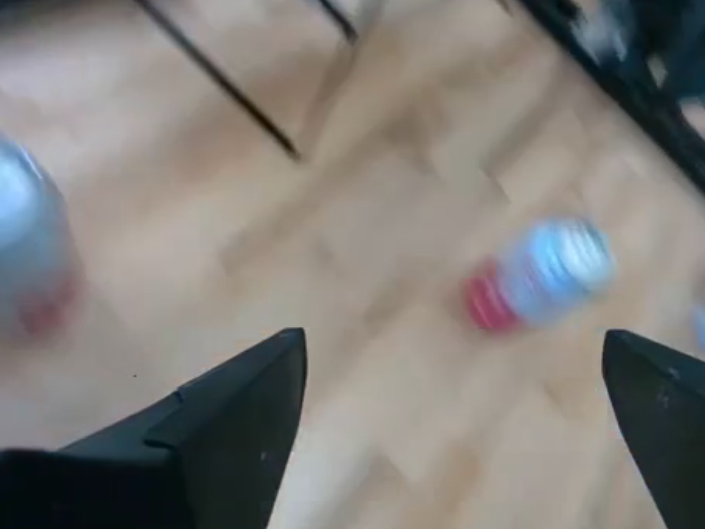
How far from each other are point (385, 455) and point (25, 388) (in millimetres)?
228

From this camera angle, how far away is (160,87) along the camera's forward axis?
418 millimetres

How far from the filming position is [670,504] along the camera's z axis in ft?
0.257

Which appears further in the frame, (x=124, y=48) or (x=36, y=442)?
(x=124, y=48)

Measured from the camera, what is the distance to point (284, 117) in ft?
1.469

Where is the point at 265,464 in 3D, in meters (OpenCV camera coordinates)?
(-0.014, 0.033, 0.086)

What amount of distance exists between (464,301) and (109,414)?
277 millimetres

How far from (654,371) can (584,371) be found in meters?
0.418

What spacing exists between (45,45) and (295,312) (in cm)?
27.0

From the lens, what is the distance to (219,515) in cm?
7.1

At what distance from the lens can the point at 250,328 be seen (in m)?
0.368

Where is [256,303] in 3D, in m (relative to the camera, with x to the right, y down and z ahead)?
(-0.068, 0.028, 0.377)

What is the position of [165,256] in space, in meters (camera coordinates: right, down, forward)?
(-0.129, -0.005, 0.368)

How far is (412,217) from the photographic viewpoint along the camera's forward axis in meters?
0.454

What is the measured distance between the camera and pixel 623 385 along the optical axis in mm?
92

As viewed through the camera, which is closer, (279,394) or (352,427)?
(279,394)

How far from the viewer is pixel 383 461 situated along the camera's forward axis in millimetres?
362

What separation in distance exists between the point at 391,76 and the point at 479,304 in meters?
0.256

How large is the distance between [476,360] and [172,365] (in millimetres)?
235

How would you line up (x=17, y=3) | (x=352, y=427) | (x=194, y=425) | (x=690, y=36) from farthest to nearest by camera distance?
(x=17, y=3) > (x=352, y=427) > (x=690, y=36) > (x=194, y=425)

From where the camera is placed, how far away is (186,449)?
6.3cm

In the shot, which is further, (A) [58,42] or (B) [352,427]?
(A) [58,42]

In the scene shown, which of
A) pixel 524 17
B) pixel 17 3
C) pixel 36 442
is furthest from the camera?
pixel 524 17
